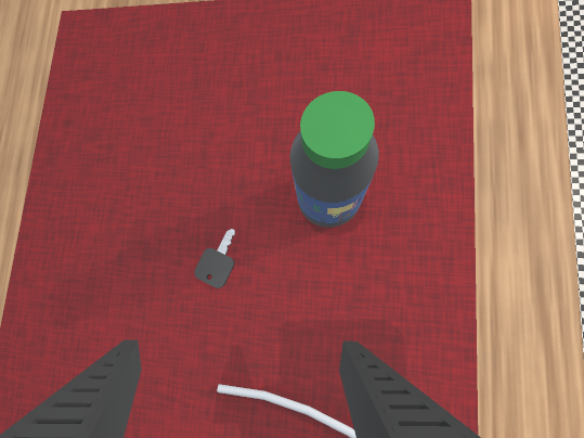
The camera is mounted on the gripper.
1. 0.07 m: is the bottle near <334, 157> farther than that from the camera? (yes/no)
Yes
2. How far away from the viewer does the spot at <105, 187> sit? (Unit: metres) Just the number.
0.291
3. Where along the depth axis is the key near <216, 263>, counting from the camera? (Unit: metres) Just the number.
0.270
4. Give me the depth of the spot at <431, 345>. (Unit: metres) Just the number.
0.256
5. Looking at this photo, what's the depth of the spot at <296, 410>? (Unit: metres) Just the number.
0.247
6. Pick the nearer of the spot at <98, 293> and the spot at <64, 8>.
spot at <98, 293>
